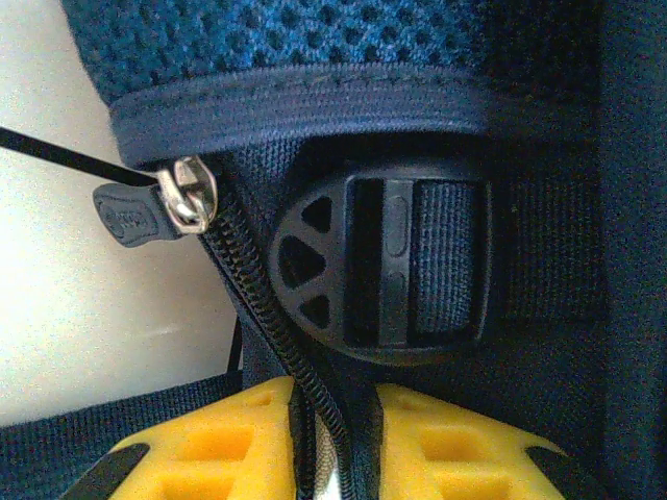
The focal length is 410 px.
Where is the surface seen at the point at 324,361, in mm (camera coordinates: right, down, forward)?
(-1, 23, 85)

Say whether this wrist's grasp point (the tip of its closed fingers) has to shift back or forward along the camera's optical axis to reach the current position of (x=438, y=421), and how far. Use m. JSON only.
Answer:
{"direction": "back", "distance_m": 0.022}

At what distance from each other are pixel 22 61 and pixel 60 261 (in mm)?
42

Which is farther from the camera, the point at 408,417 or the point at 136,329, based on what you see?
the point at 136,329

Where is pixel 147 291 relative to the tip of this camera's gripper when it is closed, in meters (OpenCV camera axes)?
(-0.049, -0.024, 0.013)

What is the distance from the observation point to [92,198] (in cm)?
9.5

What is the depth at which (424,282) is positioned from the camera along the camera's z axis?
0.069 metres

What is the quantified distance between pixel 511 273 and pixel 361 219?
2.8cm

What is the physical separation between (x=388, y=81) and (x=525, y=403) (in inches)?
2.47

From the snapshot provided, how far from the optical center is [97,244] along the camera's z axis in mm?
97

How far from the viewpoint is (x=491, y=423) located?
2.78 inches

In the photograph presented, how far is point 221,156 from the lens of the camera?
6.7 cm

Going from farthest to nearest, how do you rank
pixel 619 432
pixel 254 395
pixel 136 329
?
pixel 136 329 → pixel 254 395 → pixel 619 432

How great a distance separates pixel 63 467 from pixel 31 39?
0.094 metres

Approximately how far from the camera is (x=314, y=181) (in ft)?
0.221

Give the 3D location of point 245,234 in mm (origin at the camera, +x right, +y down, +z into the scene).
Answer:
(-15, -3, 72)

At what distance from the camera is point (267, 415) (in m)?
0.073

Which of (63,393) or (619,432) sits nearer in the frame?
(619,432)

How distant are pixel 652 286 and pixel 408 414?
0.043m

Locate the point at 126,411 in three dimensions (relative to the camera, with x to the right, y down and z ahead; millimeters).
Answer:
(-51, 40, 103)

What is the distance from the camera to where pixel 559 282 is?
0.069m

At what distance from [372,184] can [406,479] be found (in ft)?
0.143

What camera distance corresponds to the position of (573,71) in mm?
61

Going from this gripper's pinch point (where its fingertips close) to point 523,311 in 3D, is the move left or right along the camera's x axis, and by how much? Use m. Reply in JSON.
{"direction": "right", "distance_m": 0.032}

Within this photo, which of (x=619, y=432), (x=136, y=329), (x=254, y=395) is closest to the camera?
(x=619, y=432)

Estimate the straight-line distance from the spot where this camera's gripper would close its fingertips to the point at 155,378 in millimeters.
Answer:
50

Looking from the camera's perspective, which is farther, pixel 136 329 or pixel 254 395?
pixel 136 329
